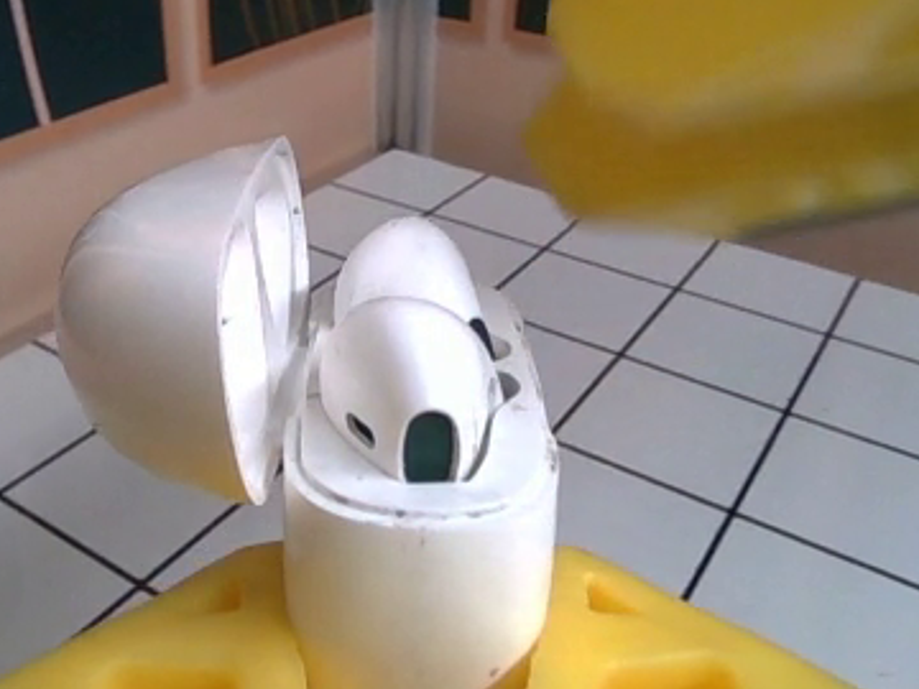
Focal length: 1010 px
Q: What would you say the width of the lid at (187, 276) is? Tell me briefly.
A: About 0.7 in, judging by the image.
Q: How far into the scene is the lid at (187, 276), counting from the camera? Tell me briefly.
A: Approximately 2.7 in.
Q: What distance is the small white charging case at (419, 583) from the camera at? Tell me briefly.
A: Somewhere near 2.6 in.
